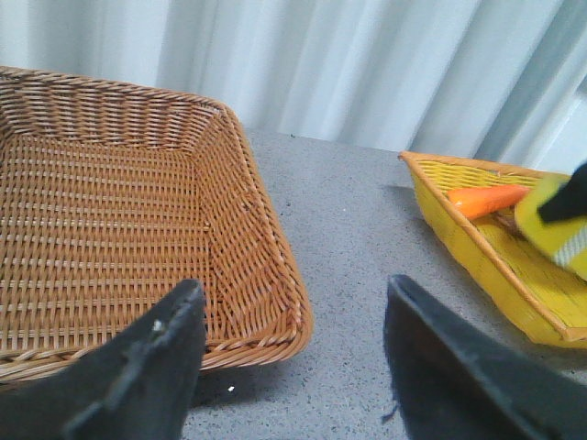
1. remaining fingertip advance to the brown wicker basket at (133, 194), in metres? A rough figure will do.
Around 0.29 m to go.
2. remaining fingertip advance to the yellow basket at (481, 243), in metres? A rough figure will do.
Around 0.28 m to go.
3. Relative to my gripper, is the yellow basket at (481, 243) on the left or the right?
Right, as far as I can tell.
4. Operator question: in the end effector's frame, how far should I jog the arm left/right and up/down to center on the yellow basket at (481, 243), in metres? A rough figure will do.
Aligning the claw with the yellow basket at (481, 243) in the gripper's frame takes 0.18 m to the right and 0.11 m down.
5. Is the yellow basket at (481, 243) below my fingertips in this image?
Nope.
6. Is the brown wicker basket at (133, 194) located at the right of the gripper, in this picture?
nope
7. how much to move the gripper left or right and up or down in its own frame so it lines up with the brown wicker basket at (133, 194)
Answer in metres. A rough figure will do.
Go 0.14 m to the left and 0.07 m down.
